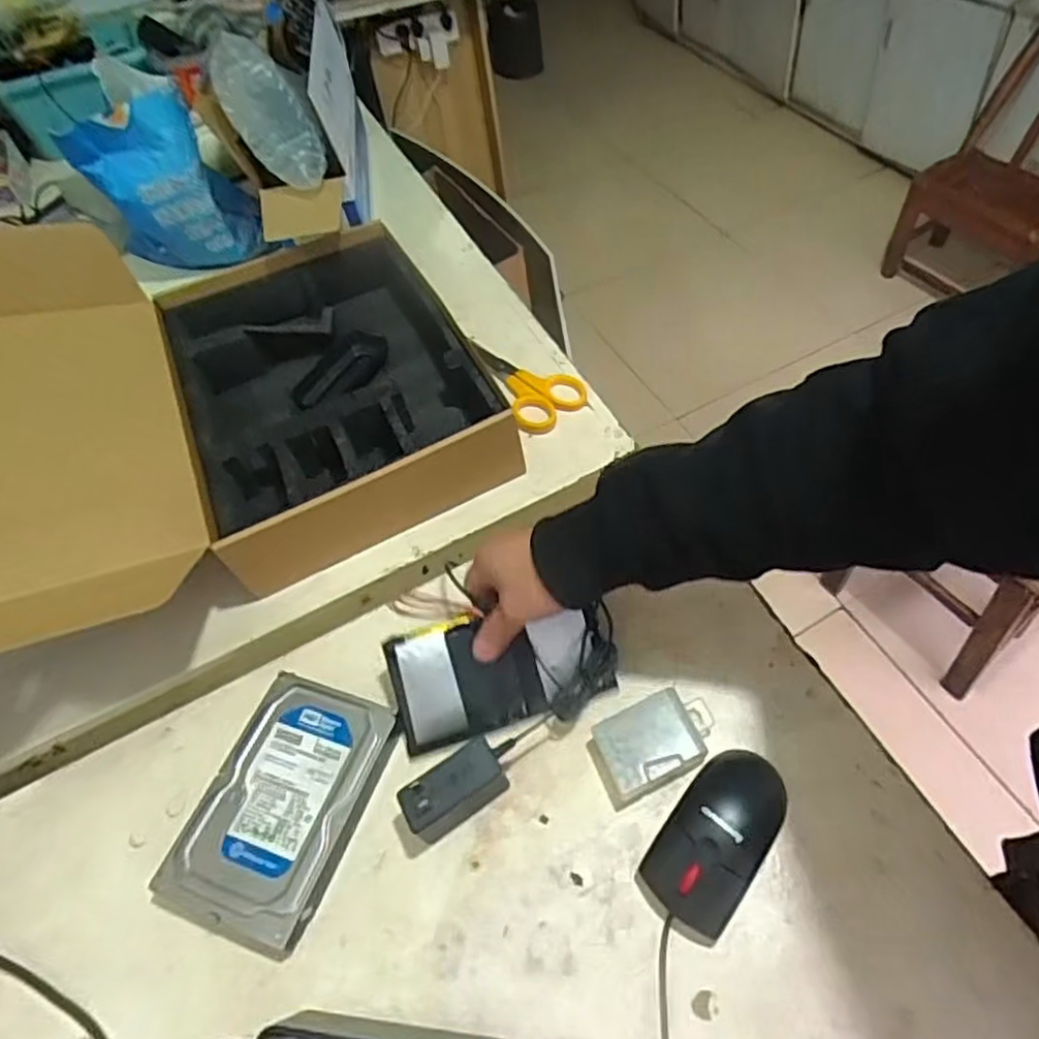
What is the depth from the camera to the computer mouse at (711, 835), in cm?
45.4
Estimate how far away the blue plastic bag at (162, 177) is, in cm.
77.4
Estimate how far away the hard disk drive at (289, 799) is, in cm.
47.1
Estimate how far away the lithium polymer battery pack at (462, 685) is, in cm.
50.1
